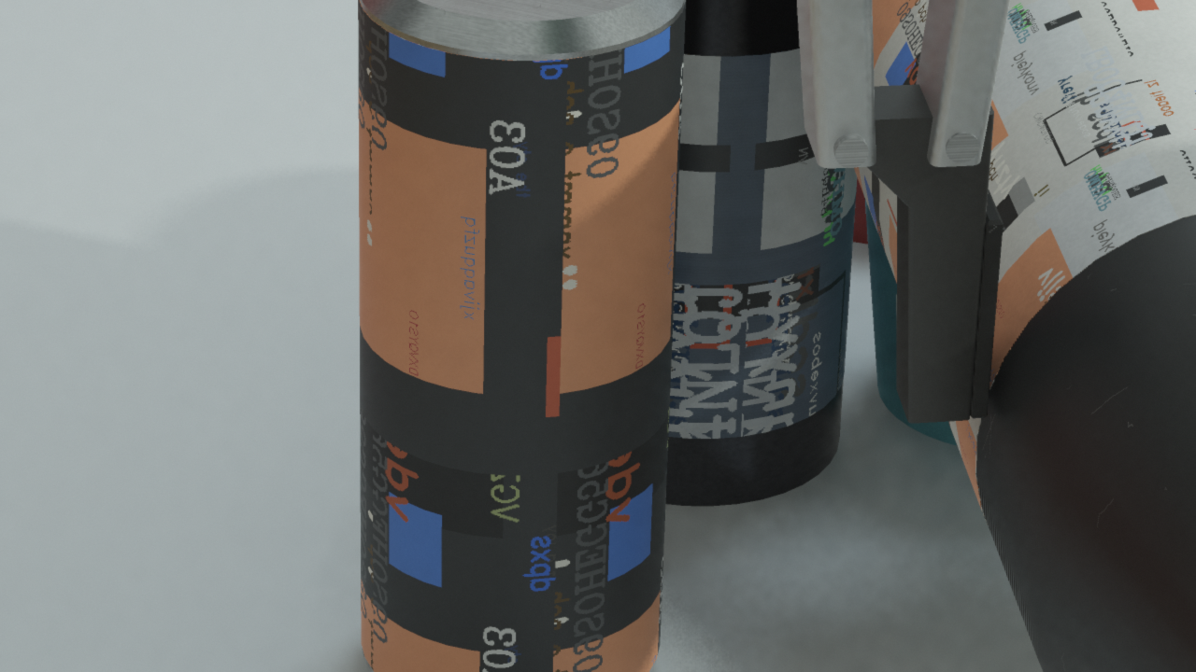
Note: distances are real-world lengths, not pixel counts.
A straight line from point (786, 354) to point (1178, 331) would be 212 millimetres long.
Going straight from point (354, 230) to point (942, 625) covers 193 millimetres.
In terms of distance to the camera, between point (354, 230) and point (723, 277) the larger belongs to point (354, 230).
